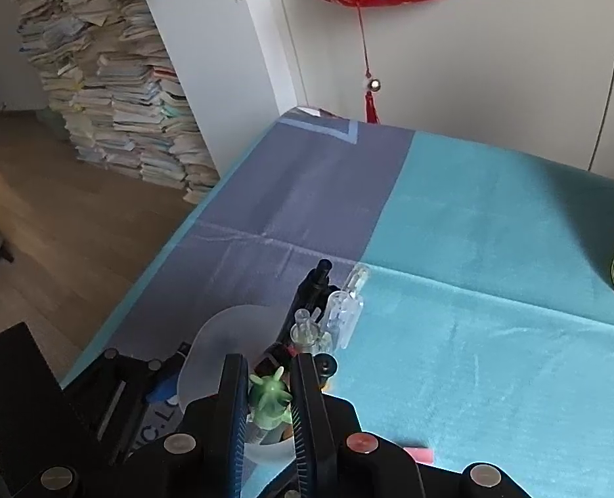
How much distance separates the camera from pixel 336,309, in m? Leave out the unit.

0.141

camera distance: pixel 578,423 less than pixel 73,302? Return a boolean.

true

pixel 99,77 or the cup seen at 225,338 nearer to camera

cup seen at 225,338

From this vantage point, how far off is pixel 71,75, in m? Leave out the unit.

1.093

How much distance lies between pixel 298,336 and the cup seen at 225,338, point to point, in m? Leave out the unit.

0.063

